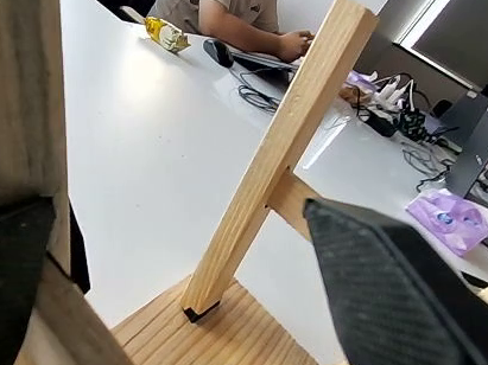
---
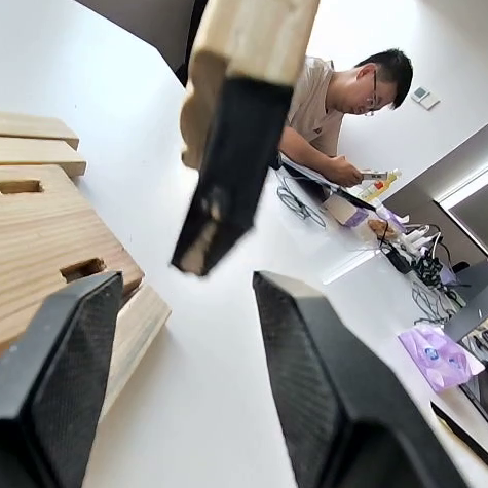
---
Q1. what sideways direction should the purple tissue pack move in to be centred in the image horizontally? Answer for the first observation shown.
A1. left

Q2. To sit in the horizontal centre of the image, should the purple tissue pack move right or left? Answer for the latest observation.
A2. left

